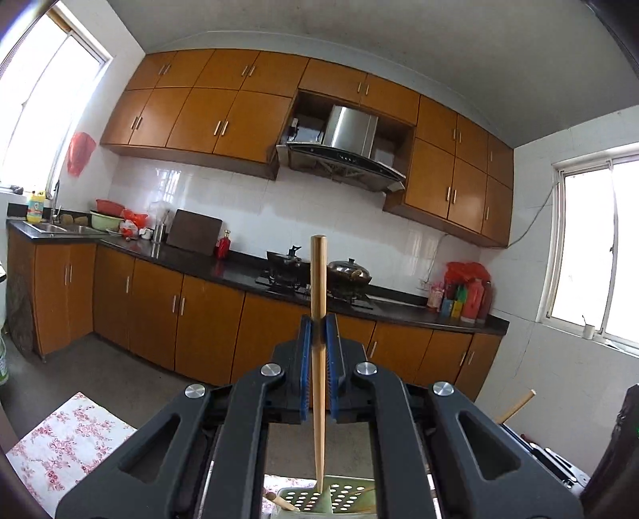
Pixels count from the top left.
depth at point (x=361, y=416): 7 cm
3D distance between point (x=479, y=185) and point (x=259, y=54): 205 cm
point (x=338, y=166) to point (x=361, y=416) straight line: 163 cm
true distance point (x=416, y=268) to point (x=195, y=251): 181 cm
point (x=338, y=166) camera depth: 155 cm
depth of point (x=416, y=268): 200 cm
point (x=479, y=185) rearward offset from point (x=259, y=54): 24 cm
